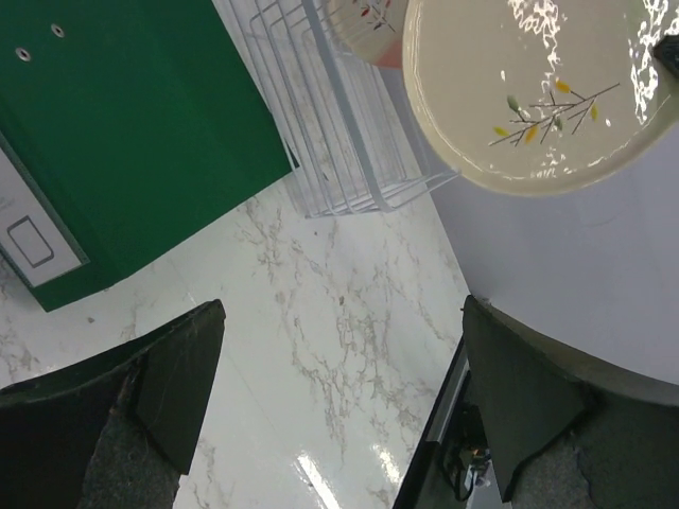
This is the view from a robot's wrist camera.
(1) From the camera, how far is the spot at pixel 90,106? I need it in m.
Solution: 0.228 m
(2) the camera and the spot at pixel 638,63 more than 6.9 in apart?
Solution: yes
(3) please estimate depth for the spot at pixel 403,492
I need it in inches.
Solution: 19.5 in
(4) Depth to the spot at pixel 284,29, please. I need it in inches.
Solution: 19.9 in
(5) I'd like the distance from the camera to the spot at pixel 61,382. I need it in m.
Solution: 0.077 m
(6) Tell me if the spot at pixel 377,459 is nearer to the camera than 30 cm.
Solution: no
